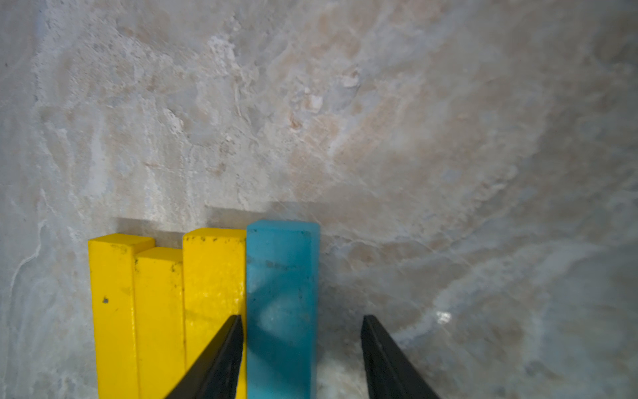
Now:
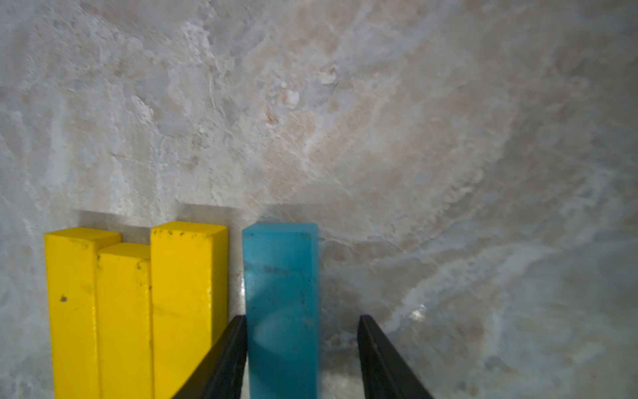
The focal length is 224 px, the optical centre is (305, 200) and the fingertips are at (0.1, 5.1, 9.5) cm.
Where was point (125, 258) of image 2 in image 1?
[161, 261]
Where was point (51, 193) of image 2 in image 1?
[92, 202]
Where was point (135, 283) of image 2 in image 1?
[170, 285]
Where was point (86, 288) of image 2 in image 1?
[126, 290]
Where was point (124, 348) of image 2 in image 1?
[160, 347]
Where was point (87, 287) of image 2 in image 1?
[126, 289]
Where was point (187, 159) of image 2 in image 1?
[215, 166]
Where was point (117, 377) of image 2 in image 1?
[153, 374]
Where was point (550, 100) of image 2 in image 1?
[589, 90]
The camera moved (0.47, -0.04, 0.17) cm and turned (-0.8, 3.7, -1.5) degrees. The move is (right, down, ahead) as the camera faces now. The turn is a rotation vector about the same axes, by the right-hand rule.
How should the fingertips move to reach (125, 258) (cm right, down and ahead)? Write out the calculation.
In image 1: (161, 261)
Lens distortion: small
With the camera's turn undone = (161, 261) rotated by (0.8, -3.7, 1.5) degrees = (139, 256)
Parallax in x = 139 - 125 = 14 px
Pixels from centre = 139 - 305 = -166 px
Depth = (focal length * move right - pixels from centre * move ahead) / parallax = (224 * 0.47 - (-166) * 0.17) / 14 = (105.28 - (-28.22)) / 14 = 133.5 / 14 = 9.5 cm
Right of the camera ≈ -7.6 cm
Down from the camera ≈ 2.3 cm
Offset = (right, down, depth) - fingertips = (-7.6, 2.3, 9.5) - (0.1, 5.1, 9.5) = (-7.7, -2.8, 0.0) cm
Between the fingers? no
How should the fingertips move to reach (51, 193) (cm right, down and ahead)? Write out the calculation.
In image 1: (92, 202)
Lens distortion: small
With the camera's turn undone = (92, 202) rotated by (0.8, -3.7, 1.5) degrees = (63, 193)
Parallax in x = 63 - 51 = 12 px
Pixels from centre = 63 - 305 = -242 px
Depth = (focal length * move right - pixels from centre * move ahead) / parallax = (224 * 0.47 - (-242) * 0.17) / 12 = (105.28 - (-41.14)) / 12 = 146.42 / 12 = 12.2 cm
Right of the camera = (x - centre x) * depth / focal length = (51 - 305) * 12.2 / 224 = -13.8 cm
Down from the camera = (y - centre y) * depth / focal length = (193 - 200) * 12.2 / 224 = -0.4 cm
Offset = (right, down, depth) - fingertips = (-13.8, -0.4, 12.2) - (0.1, 5.1, 9.5) = (-13.9, -5.5, 2.7) cm
Between the fingers? no
